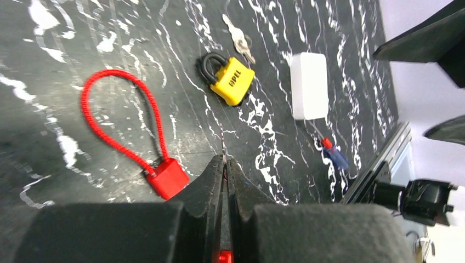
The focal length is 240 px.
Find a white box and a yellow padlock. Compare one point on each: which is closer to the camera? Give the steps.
White box: pixel (308, 75), depth: about 37.1 cm
Yellow padlock: pixel (231, 80), depth: about 27.6 cm
Depths: 27.6 < 37.1
Answer: yellow padlock
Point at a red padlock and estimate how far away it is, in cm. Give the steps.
Location: (166, 177)
Opposite edges: (89, 78), (188, 177)
Size in the image = sqrt((188 - 89)^2 + (177 - 78)^2) = 140 px
Actual size: about 13.4 cm
Distance = focal length * actual size / size in the image = 240 * 13.4 / 140 = 23.0 cm
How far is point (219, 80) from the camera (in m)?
0.274
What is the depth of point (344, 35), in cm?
47.8
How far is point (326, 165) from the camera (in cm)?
45.4
